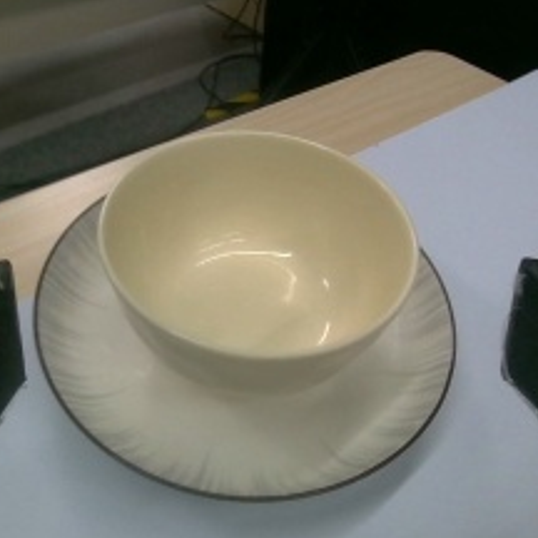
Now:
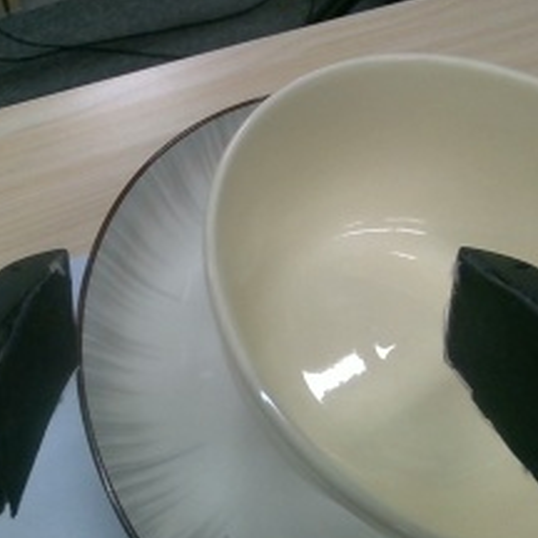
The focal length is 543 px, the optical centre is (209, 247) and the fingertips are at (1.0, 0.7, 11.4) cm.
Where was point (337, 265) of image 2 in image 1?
[210, 270]
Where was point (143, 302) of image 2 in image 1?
[80, 310]
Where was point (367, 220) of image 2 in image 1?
[224, 237]
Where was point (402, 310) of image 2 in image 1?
[257, 288]
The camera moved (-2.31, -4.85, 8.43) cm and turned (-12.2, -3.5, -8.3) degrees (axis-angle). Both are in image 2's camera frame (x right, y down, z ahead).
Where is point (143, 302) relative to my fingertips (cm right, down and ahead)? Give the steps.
Same point in image 1: (80, 310)
Lens distortion: small
Without the rotation = (80, 310) rotated by (12.2, 3.5, 8.3) degrees = (115, 178)
Parallax in y = 178 − 302 = -124 px
Pixels from centre = 178 − 247 = -69 px
Depth = (focal length × move down − pixels from centre × move ahead) ÷ parallax = (543 × (-4.85) − (-69) × 8.43) ÷ (-124) = (-2633.55 − (-581.67)) ÷ (-124) = -2051.88 ÷ (-124) = 16.5 cm
Right of the camera = (x − centre x) × depth ÷ focal length = (143 − 209) × 16.5 ÷ 543 = -2.0 cm
Down from the camera = (y − centre y) × depth ÷ focal length = (302 − 247) × 16.5 ÷ 543 = 1.7 cm
From the fingertips = (right, down, depth) − fingertips = (-2.0, 1.7, 16.5) − (1.0, 0.7, 11.4) = (-3.0, 1.0, 5.1) cm
Between the fingers? no
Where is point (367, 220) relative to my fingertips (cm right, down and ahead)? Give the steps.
Same point in image 1: (224, 237)
Lens distortion: small
Without the rotation = (224, 237) rotated by (12.2, 3.5, 8.3) degrees = (268, 124)
Parallax in x = 268 − 367 = -99 px
Pixels from centre = 268 − 209 = 59 px
Depth = (focal length × move right − pixels from centre × move ahead) ÷ parallax = (543 × (-2.31) − 59 × 8.43) ÷ (-99) = (-1254.33 − 497.37) ÷ (-99) = -1751.7 ÷ (-99) = 17.7 cm
Right of the camera = (x − centre x) × depth ÷ focal length = (367 − 209) × 17.7 ÷ 543 = 5.2 cm
Down from the camera = (y − centre y) × depth ÷ focal length = (220 − 247) × 17.7 ÷ 543 = -0.9 cm
From the fingertips = (right, down, depth) − fingertips = (5.2, -0.9, 17.7) − (1.0, 0.7, 11.4) = (4.2, -1.6, 6.3) cm
Between the fingers? no
